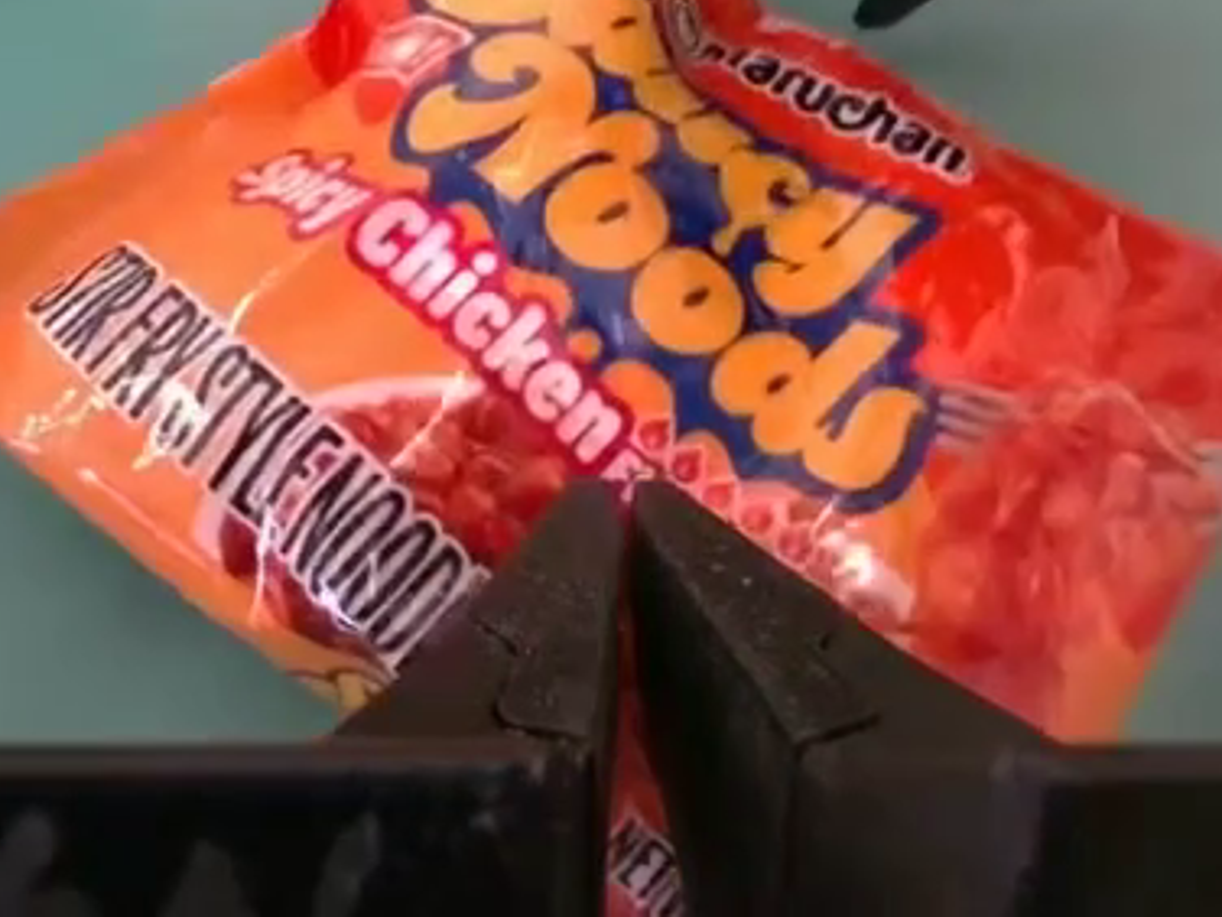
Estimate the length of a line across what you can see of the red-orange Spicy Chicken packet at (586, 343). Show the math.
Actual span ≈ 12.3 cm
Edges: (208, 89), (1125, 706)
Span in the image = √((1125 − 208)² + (706 − 89)²) = 1105 px
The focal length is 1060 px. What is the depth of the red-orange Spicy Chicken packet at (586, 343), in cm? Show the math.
Distance from the camera = focal length × actual span ÷ span in the image = 1060 × 12.3 ÷ 1105 = 11.8 cm
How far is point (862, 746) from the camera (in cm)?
5.7
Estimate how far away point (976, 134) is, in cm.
12.9
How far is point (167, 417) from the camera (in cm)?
10.6
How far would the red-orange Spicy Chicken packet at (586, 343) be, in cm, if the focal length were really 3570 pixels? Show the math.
Distance from the camera = focal length × actual span ÷ span in the image = 3570 × 12.3 ÷ 1105 = 39.7 cm
